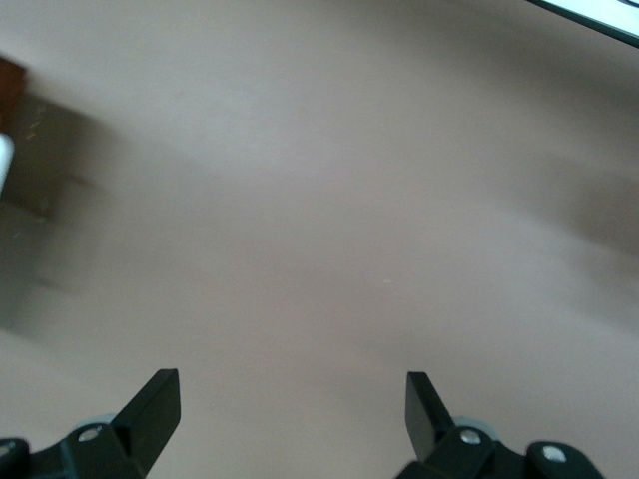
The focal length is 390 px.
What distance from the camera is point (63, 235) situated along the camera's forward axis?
1.919 feet

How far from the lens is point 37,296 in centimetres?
59.3

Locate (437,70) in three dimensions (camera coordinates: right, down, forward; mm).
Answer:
(163, -241, 541)

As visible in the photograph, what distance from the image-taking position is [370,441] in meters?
0.58

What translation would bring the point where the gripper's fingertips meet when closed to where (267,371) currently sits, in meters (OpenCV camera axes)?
(-0.072, 0.137, 0.417)

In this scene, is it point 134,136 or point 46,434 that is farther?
point 46,434

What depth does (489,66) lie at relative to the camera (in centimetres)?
53.7

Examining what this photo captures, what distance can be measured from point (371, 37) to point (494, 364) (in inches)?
19.85

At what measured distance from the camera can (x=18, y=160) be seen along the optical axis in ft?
1.91

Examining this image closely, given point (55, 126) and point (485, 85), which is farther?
point (55, 126)

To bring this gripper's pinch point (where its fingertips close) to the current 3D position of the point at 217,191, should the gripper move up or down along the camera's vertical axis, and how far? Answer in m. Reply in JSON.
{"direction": "up", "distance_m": 0.133}

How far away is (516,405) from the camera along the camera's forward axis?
564mm

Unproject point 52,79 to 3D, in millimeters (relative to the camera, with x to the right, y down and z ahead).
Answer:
(-402, -241, 571)

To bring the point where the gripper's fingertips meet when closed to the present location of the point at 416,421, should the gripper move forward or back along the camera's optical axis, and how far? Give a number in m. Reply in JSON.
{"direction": "back", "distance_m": 0.033}

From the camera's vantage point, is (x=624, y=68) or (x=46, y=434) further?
(x=46, y=434)

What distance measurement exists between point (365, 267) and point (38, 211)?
505 millimetres

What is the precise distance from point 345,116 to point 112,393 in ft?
1.81

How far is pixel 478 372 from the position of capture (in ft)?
1.85

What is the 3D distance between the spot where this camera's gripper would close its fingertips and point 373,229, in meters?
0.41

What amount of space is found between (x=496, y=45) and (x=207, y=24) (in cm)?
41.2

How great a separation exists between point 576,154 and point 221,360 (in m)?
0.60

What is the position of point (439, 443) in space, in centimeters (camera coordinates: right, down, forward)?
(3.2, 5.5, 10.5)

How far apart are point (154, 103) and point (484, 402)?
65.8cm

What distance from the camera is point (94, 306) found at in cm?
58.9

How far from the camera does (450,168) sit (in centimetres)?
54.9
